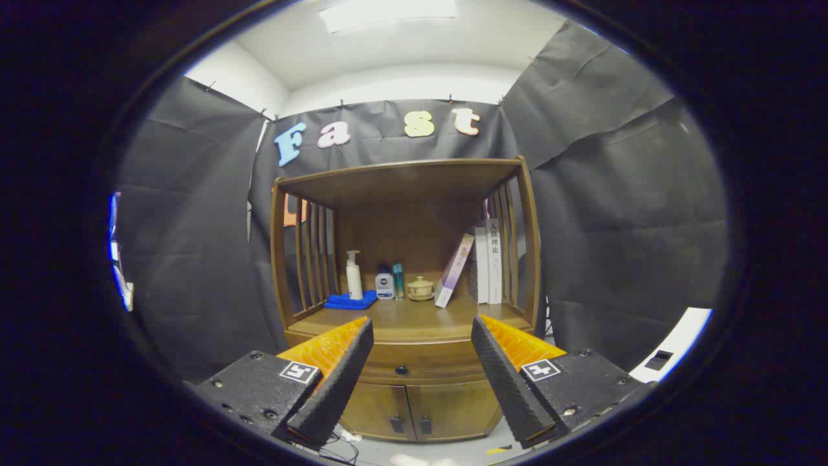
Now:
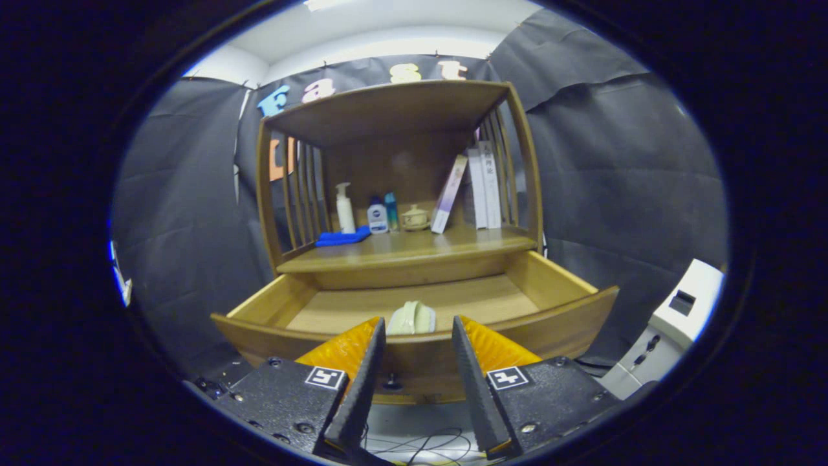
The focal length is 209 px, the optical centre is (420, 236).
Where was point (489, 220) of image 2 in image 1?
[490, 297]
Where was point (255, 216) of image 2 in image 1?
[266, 260]
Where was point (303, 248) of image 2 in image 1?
[312, 309]
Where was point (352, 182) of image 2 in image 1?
[362, 248]
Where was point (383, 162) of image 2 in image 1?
[393, 230]
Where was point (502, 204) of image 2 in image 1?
[504, 282]
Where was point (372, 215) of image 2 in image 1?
[379, 282]
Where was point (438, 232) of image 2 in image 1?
[442, 306]
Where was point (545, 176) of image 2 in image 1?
[551, 237]
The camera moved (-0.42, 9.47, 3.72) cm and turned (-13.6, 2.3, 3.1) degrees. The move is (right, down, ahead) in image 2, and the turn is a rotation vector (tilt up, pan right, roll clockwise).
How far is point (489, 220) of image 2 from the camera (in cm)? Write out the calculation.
In image 1: (490, 297)
Lens distortion: too large to triangulate
Depth ≈ 52.1 cm
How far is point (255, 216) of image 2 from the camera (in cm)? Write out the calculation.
In image 1: (266, 260)
Lens distortion: too large to triangulate
Depth ≈ 91.9 cm
